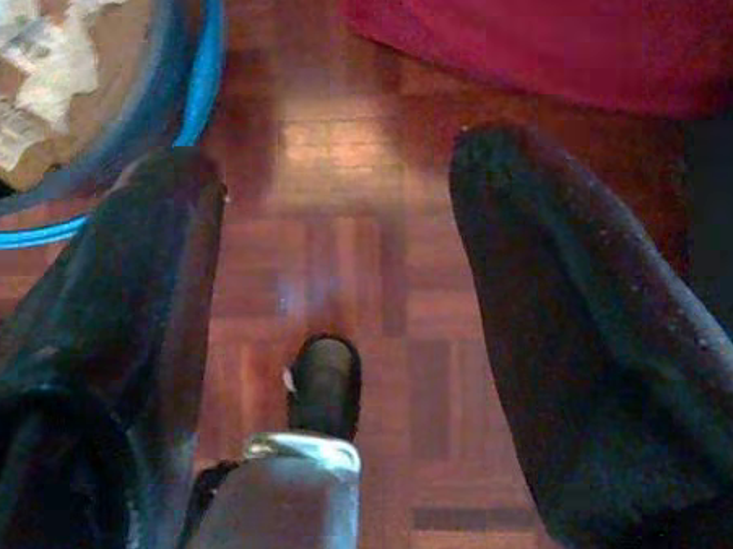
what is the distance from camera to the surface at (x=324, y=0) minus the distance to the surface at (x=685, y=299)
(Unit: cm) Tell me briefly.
58.1 centimetres behind.
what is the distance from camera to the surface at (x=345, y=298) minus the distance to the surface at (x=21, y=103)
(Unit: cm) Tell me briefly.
14.1 centimetres behind.
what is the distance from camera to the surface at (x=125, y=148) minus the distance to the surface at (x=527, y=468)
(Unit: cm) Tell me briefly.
32.6 centimetres behind.
